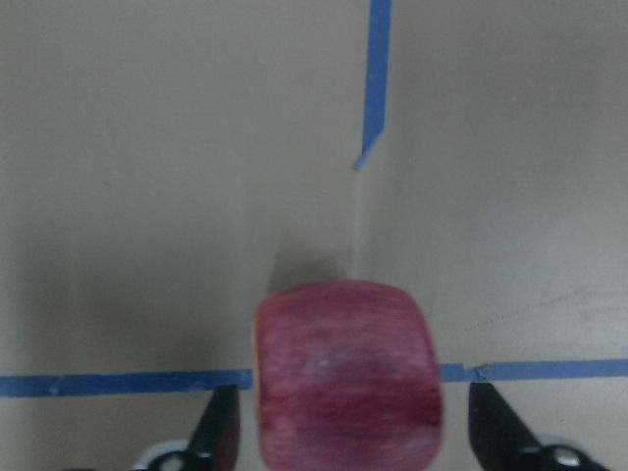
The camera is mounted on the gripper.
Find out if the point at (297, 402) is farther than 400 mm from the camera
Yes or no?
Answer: no
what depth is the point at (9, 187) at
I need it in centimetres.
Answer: 23.4
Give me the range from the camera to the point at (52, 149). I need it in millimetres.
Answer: 235
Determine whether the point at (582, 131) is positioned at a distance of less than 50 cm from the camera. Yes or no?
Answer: yes
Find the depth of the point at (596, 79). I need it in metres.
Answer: 0.267
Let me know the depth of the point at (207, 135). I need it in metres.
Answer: 0.244
